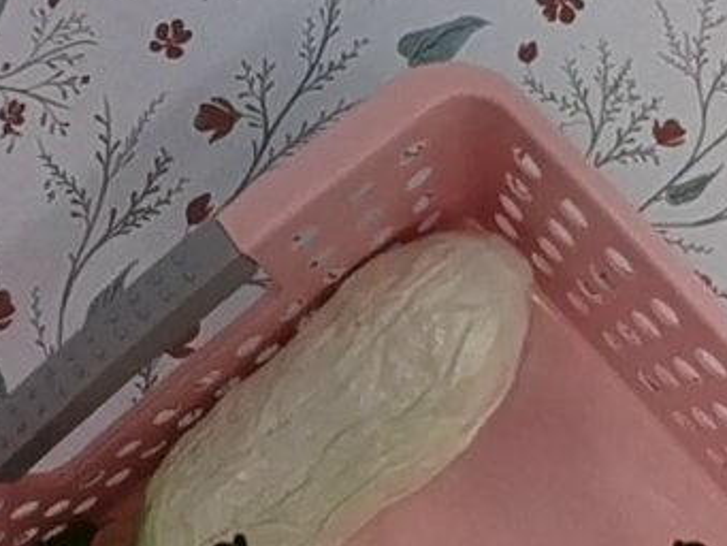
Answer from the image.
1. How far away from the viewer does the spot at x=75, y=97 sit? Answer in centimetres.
~25.5 centimetres
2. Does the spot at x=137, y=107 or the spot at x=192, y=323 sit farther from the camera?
the spot at x=137, y=107
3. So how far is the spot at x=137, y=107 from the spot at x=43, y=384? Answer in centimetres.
~13.4 centimetres
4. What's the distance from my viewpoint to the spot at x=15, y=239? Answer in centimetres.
~24.6 centimetres
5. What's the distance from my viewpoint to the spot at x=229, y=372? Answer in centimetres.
~18.9 centimetres
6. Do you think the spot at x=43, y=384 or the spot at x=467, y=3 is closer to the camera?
the spot at x=43, y=384
